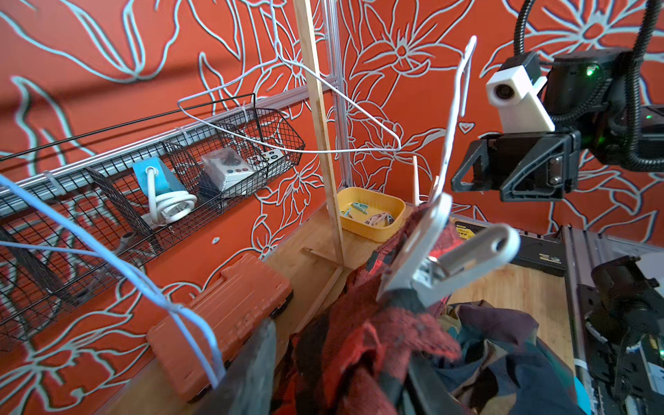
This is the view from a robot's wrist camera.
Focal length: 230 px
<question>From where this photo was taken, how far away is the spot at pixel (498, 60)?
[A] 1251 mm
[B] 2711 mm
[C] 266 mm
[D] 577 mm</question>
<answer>[D] 577 mm</answer>
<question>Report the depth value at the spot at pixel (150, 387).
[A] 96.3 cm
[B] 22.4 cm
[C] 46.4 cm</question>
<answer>[C] 46.4 cm</answer>
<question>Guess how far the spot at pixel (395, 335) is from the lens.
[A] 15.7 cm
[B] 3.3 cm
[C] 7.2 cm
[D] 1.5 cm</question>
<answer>[C] 7.2 cm</answer>
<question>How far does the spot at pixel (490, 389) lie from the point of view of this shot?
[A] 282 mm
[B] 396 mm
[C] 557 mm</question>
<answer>[A] 282 mm</answer>
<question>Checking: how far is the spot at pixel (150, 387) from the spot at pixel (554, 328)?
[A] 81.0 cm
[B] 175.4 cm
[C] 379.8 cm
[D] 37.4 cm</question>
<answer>[A] 81.0 cm</answer>
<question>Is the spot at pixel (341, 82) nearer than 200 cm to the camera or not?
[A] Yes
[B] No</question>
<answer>[A] Yes</answer>
